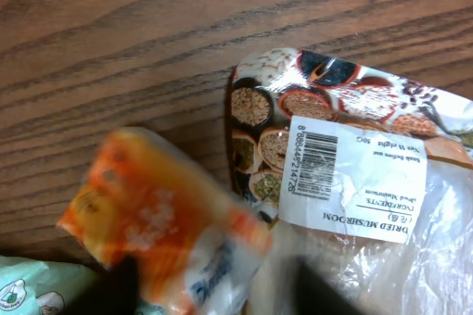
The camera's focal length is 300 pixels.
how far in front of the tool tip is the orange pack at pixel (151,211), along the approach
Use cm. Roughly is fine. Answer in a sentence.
The axial distance from the jaws to the orange pack at pixel (151,211) is 1 cm.
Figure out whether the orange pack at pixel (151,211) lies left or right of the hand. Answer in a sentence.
Relative to my fingers, the orange pack at pixel (151,211) is on my left.
